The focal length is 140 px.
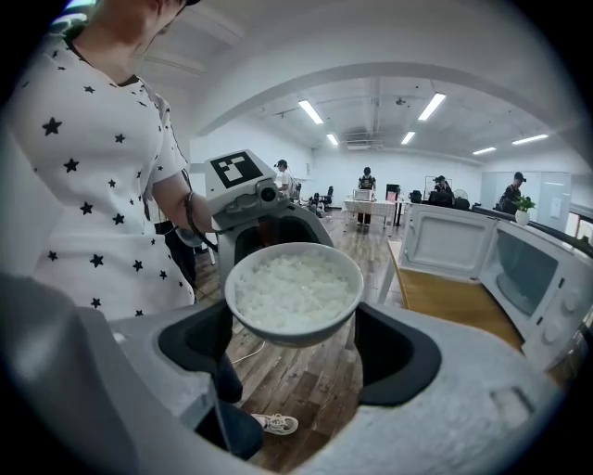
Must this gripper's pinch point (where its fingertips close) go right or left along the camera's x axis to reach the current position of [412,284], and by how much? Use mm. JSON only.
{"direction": "right", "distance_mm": 414}

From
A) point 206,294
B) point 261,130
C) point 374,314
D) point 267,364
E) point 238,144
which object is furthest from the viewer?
point 261,130

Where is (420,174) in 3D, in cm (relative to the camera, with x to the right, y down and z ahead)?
(456.5, -221.1, 385.8)

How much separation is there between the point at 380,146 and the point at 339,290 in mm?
6399

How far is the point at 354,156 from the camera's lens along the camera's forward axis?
5.010 m

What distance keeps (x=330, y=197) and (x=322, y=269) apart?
5908 millimetres

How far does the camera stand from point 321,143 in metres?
5.396

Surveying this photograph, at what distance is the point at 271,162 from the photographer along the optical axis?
3629 mm

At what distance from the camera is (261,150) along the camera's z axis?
10.559ft

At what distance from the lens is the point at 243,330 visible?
3.231 ft

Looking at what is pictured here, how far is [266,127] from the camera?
3.177 m

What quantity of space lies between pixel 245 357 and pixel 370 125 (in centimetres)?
631.3

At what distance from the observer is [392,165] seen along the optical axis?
4.363 meters

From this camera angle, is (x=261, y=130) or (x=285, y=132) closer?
(x=261, y=130)

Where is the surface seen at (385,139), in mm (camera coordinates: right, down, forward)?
(3448, -3640, 4148)

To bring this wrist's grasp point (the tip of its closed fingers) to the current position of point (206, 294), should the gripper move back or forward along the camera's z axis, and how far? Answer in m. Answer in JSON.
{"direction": "forward", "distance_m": 1.234}

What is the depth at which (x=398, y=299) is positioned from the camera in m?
1.189

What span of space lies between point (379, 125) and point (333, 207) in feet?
11.758

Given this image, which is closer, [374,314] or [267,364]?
[374,314]

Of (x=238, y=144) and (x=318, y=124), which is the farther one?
(x=318, y=124)

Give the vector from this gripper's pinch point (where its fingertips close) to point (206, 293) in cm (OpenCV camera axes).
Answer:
(-99.4, 60.2, 124.8)

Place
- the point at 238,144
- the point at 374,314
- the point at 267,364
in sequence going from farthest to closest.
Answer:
the point at 238,144 > the point at 267,364 > the point at 374,314

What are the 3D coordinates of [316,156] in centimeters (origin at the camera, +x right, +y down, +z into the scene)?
(94.4, -351.1, 569.3)

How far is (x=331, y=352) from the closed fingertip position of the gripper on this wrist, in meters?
1.070

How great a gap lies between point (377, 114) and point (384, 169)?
2.104m

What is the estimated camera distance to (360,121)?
3.591 metres

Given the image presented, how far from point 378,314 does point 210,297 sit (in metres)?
1.691
